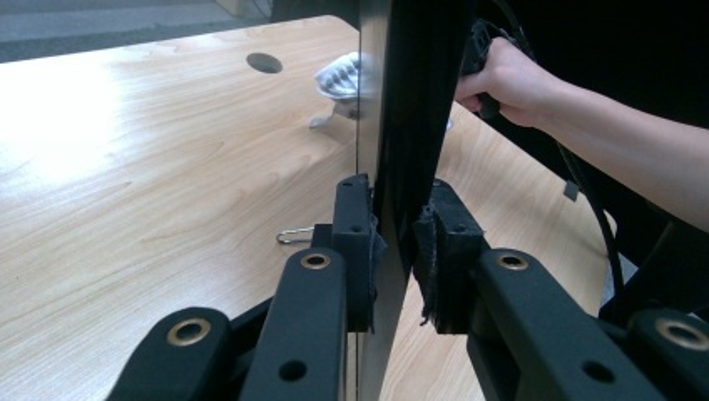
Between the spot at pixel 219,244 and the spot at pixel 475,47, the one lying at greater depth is the spot at pixel 475,47.
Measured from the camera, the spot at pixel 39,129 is 313 mm away.
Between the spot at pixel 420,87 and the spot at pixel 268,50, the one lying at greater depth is the spot at pixel 268,50.
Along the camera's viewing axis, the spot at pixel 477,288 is 77 mm out.
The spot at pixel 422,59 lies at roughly 67 mm from the camera.
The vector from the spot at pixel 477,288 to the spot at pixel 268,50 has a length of 525 mm.
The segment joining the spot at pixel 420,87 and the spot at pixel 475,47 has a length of 359 mm.
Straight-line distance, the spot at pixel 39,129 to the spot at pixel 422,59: 379 mm.
